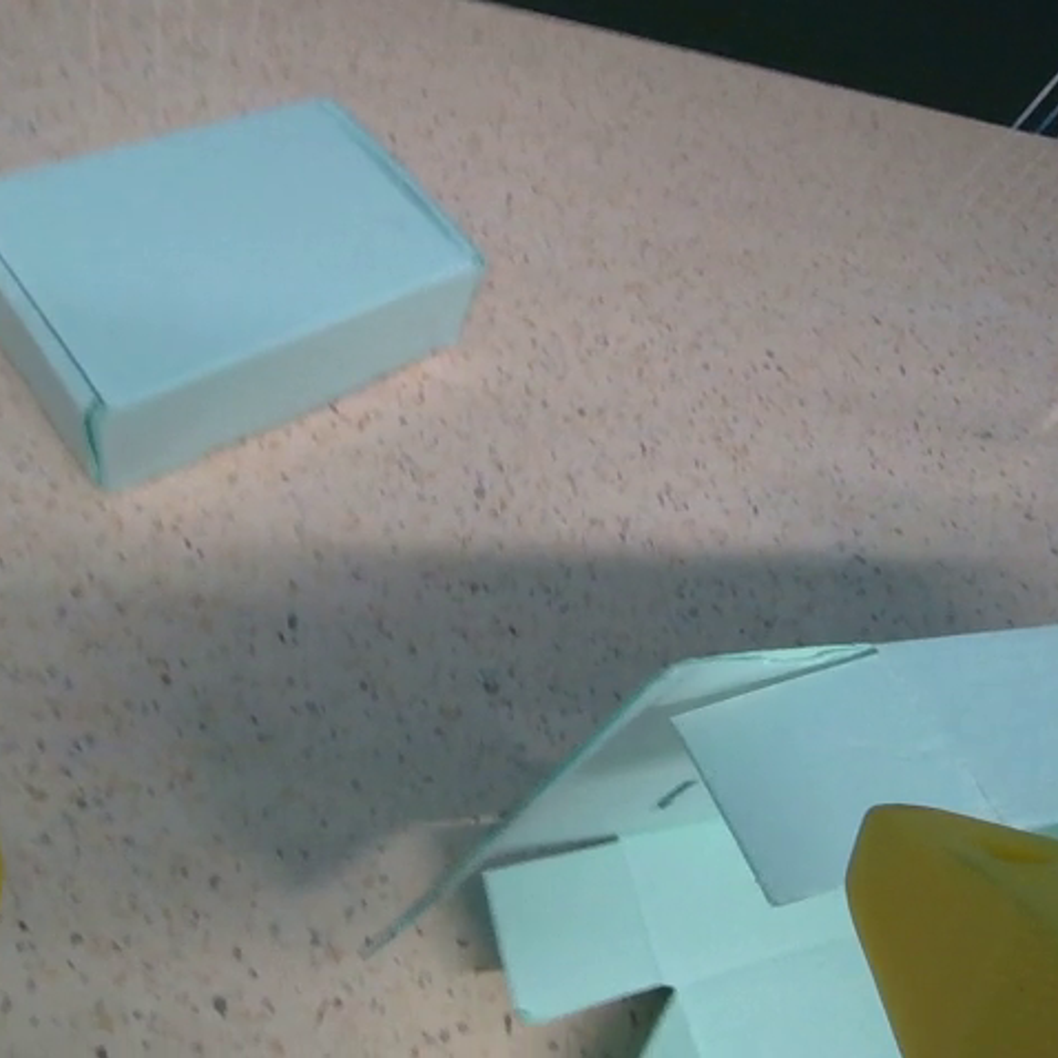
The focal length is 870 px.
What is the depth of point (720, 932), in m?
0.241
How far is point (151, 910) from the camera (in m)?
0.215
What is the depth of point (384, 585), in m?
0.280
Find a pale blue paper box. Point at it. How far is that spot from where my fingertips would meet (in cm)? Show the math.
Where the fingertips would meet: pixel (421, 846), depth ≈ 9.3 cm
Pale blue paper box: pixel (184, 288), depth ≈ 27.1 cm
Ahead = object depth - fingertip depth = 27.1 - 9.3 = 17.8 cm
Right of the fingertips ≈ -7.2 cm
Down from the fingertips ≈ -11.0 cm
Straight-line distance = √(ahead² + right² + down²) = √(17.8² + (-7.2)² + (-11.0)²) = 22.1 cm
